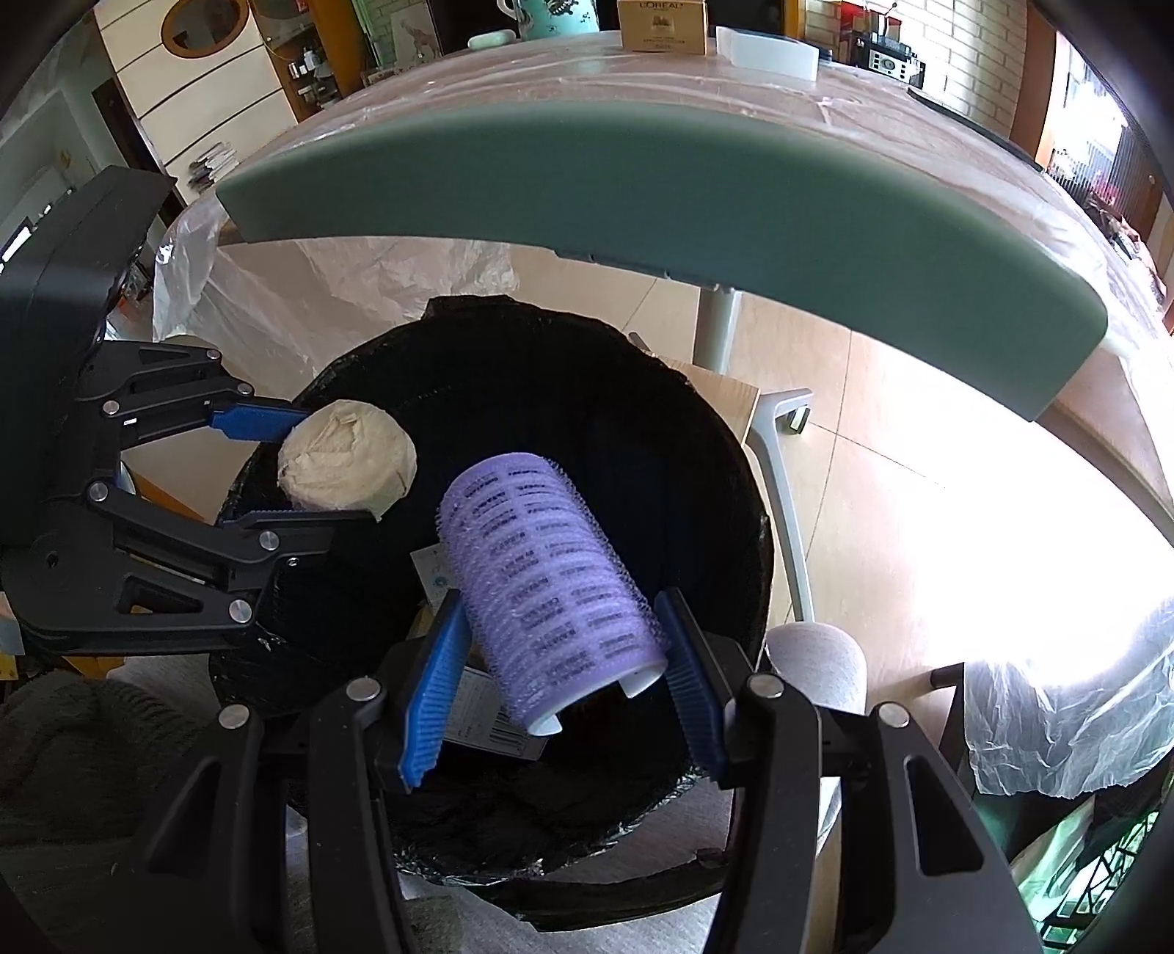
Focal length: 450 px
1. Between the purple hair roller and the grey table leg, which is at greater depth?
the grey table leg
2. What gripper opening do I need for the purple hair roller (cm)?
4.0 centimetres
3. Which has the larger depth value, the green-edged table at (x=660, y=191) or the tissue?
the tissue
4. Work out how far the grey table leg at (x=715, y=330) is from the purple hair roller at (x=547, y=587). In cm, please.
61.2 centimetres
